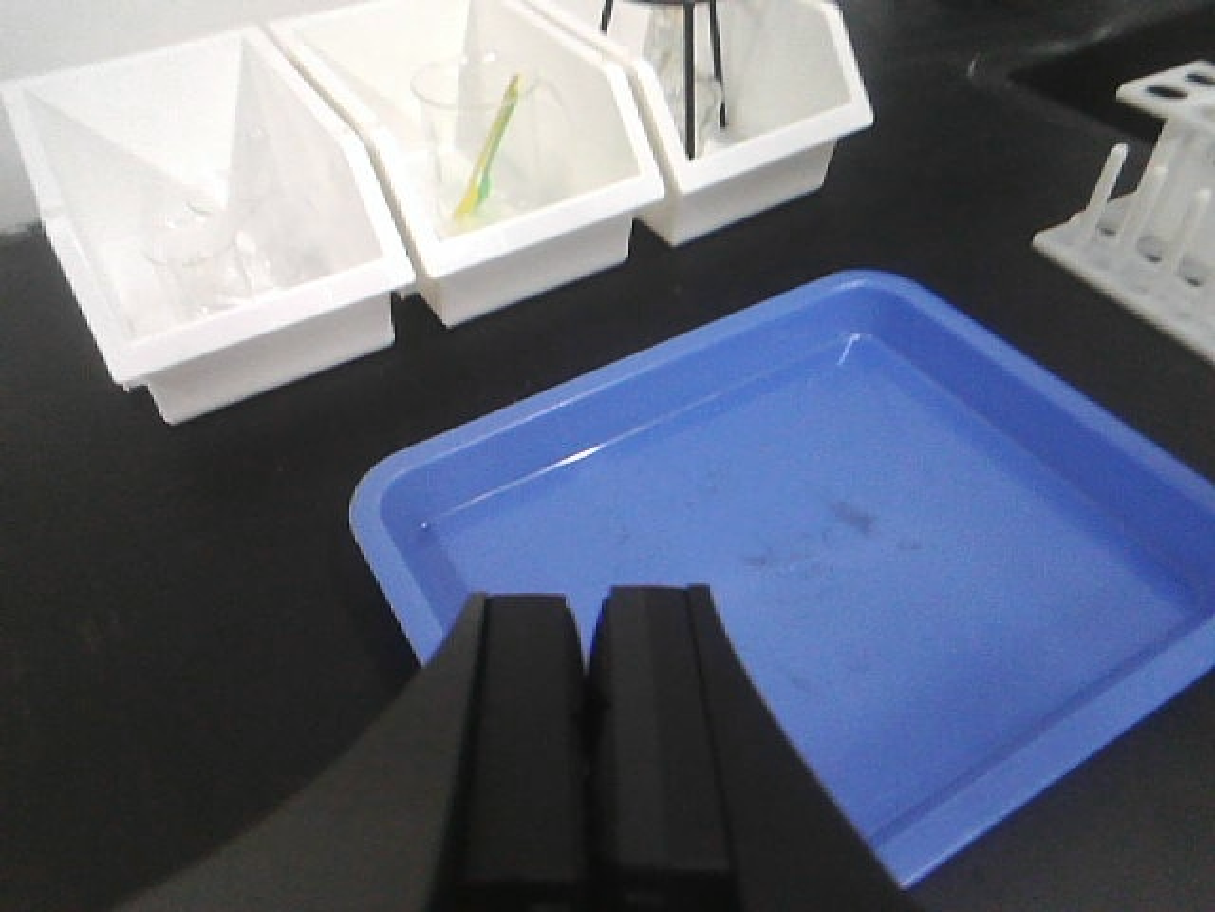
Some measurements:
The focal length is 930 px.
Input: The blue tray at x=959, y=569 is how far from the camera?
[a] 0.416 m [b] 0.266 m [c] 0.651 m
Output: [a]
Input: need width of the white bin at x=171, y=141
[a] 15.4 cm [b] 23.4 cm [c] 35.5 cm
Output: [a]
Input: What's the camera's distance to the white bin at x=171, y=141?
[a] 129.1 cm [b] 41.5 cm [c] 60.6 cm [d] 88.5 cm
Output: [c]
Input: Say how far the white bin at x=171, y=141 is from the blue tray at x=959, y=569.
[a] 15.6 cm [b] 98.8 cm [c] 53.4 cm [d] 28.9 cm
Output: [c]
